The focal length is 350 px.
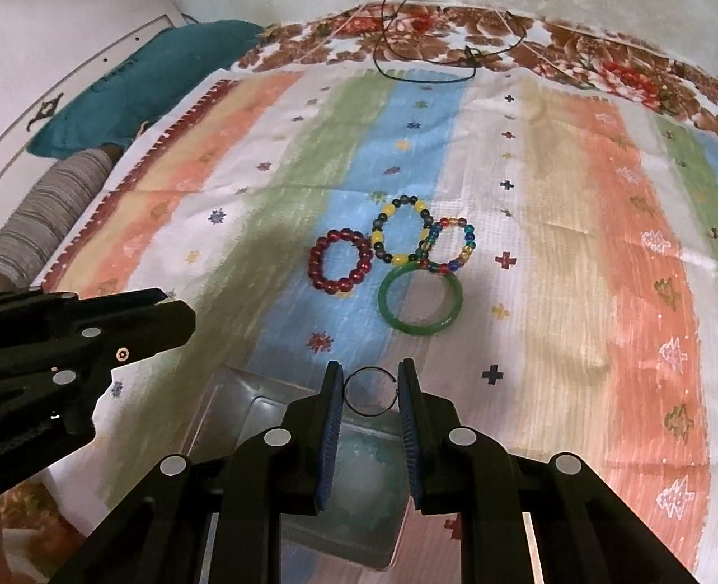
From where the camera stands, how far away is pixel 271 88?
61.6 cm

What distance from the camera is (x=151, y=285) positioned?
0.355m

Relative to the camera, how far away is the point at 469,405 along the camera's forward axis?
234mm

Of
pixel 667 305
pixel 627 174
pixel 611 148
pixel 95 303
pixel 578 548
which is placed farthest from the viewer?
pixel 611 148

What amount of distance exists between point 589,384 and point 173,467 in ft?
0.905

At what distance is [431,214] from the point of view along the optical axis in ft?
1.131

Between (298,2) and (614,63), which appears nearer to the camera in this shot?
(614,63)

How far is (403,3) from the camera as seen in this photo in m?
0.681

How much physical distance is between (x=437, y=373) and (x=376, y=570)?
0.507 ft

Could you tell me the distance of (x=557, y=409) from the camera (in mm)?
216

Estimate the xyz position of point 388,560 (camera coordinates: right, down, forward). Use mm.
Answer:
(13, 135, 134)

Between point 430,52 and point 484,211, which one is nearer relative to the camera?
point 484,211

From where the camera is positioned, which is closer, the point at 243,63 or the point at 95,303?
the point at 95,303

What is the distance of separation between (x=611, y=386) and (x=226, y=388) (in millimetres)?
295

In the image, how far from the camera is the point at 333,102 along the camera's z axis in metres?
0.524

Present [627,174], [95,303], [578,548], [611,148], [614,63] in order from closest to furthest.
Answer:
[578,548]
[95,303]
[627,174]
[611,148]
[614,63]

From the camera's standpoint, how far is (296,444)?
0.251 feet

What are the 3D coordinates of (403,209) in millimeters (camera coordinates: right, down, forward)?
(46, -87, 356)

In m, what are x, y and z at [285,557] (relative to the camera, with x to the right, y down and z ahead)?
(-0.055, 0.186, 0.185)

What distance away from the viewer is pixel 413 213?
0.352 metres

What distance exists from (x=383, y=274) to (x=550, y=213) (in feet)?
0.636

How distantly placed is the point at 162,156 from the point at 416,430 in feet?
2.208

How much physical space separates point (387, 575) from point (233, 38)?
112.1 centimetres
